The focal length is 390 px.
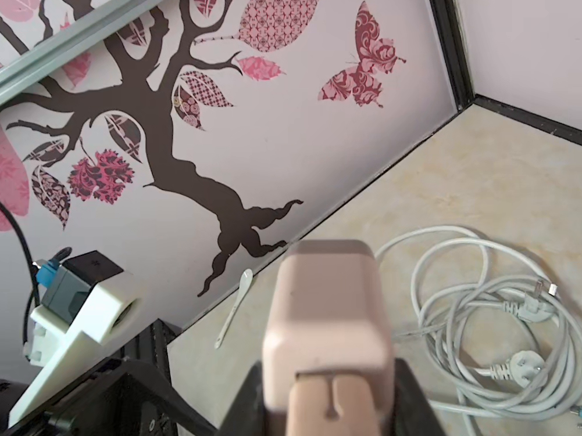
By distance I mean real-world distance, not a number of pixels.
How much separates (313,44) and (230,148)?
21.7 cm

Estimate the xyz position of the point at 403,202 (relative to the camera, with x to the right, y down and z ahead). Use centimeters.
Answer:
(19.4, -2.8, 65.7)

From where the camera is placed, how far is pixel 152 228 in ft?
2.266

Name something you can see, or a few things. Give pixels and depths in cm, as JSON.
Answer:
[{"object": "pink plug", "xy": [328, 304], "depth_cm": 8.1}]

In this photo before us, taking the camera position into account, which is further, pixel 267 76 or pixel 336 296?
pixel 267 76

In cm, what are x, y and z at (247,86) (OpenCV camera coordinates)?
(-6.9, -20.3, 62.6)

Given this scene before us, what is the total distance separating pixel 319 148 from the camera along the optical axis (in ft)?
2.392

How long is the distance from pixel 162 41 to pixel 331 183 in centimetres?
38.7

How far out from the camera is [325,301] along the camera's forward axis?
0.268 ft

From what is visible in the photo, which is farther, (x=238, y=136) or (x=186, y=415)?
(x=238, y=136)

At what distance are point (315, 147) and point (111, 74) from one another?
1.142 feet

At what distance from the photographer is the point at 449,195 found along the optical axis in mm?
617

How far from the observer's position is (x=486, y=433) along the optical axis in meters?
0.410

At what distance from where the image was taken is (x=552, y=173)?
1.791ft

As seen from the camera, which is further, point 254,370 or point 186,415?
point 186,415

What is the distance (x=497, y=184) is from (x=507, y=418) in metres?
0.313

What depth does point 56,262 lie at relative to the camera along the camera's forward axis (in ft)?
0.822

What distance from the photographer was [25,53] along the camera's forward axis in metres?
0.490
